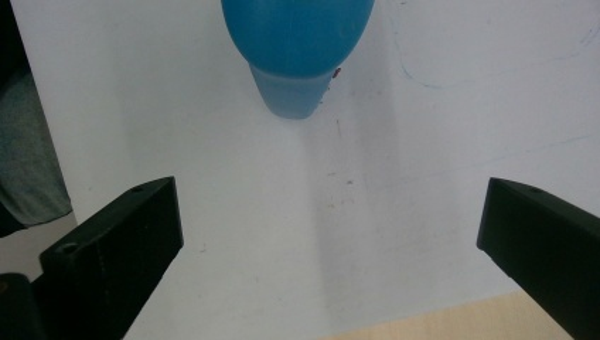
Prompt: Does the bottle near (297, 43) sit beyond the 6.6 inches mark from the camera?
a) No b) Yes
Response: a) No

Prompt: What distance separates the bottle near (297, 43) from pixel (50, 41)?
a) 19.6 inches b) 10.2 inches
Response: b) 10.2 inches

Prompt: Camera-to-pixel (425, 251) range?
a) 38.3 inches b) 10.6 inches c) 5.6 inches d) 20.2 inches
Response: b) 10.6 inches

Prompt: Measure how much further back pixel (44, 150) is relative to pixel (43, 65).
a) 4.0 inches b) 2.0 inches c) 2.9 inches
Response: c) 2.9 inches

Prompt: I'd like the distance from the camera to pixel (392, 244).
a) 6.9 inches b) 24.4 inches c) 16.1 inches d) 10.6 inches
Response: d) 10.6 inches

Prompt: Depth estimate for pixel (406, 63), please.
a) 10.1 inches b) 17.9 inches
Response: a) 10.1 inches

